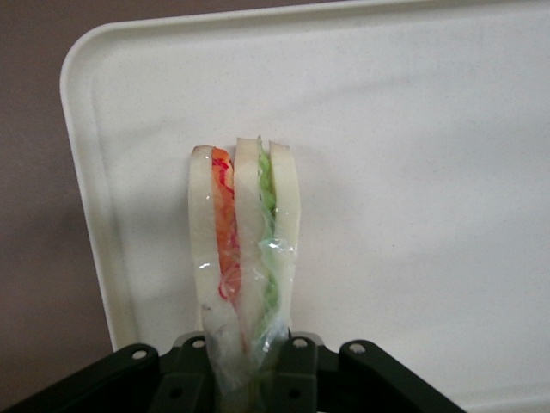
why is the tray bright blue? it isn't, it's off-white
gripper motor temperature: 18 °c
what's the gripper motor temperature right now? 18 °c
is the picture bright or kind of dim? kind of dim
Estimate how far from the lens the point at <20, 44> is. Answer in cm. 18.0 centimeters
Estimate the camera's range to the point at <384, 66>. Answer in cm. 19.0 centimeters
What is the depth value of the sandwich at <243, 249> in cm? 14.4 centimeters
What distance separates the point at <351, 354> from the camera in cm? 10.9 centimeters
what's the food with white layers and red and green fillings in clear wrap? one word sandwich
